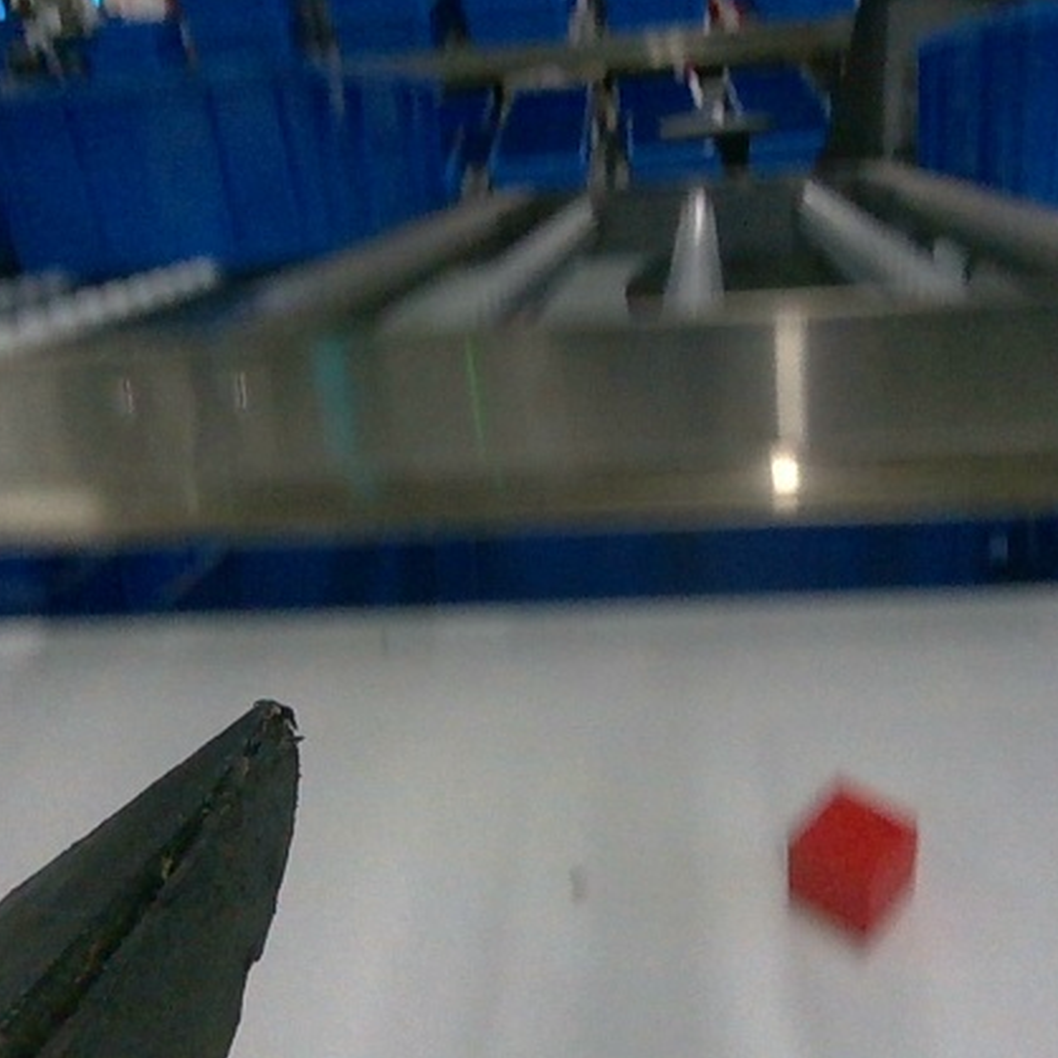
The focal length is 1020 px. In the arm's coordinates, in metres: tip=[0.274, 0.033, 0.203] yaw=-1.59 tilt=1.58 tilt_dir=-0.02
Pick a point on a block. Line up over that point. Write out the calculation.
Block: pixel (854, 859)
Where the gripper would land: below the image
Error right in the image ≈ 0.051 m
Error up in the image ≈ 0.171 m
Image right, in the arm's axes = (cos(yaw), sin(yaw)) = (cos(-1.59), sin(-1.59)) = (-0.019, -1.000)
Image up, in the arm's axes = (-sin(yaw), cos(yaw)) = (1.000, -0.019)
Move = error right * image right + error up * image up = 0.051 * (-0.019, -1.000) + 0.171 * (1.000, -0.019) = (0.170, -0.054) m
New position = tip + move = (0.274, 0.033) + (0.170, -0.054) = (0.444, -0.021) m
Length of the move = sqrt(0.170^2 + (-0.054)^2) = 0.178 m
Lined up before the move (within 0.02 m)? 0.178 >= 0.02, so no
